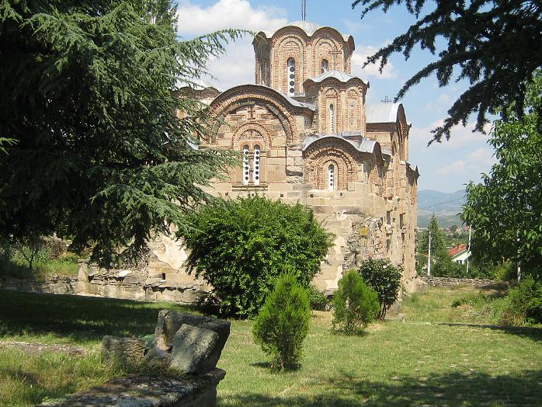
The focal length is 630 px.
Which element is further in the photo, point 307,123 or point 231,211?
point 307,123

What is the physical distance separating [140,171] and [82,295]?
29.9ft

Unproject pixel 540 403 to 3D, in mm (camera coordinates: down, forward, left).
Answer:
(1956, 6033, -2628)

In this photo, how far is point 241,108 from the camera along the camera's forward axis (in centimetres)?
2008

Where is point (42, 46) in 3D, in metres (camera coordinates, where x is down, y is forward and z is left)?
(-2.23, 9.19, 3.24)

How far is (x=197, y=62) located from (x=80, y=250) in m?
3.78

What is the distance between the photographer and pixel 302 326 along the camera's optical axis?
8.05m

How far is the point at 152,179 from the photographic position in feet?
30.6

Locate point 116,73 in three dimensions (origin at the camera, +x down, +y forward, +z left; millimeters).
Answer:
(-1735, 8571, 2048)

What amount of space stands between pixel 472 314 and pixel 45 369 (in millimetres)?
17936

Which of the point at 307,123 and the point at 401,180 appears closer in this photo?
the point at 307,123

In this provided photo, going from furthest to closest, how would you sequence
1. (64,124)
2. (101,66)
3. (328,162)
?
(328,162) > (64,124) > (101,66)

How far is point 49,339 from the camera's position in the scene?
8612 millimetres

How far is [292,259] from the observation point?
13.4 metres

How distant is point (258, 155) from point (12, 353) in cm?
1510

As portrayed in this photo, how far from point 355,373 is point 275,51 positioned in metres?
18.0

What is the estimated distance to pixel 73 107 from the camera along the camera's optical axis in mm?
9402

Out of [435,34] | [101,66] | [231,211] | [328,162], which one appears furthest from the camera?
[328,162]

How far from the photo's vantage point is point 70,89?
8805mm

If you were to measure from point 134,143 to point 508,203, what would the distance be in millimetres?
7659

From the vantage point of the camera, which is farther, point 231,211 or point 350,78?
point 350,78

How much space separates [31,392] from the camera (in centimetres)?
417

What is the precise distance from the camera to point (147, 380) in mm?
4058
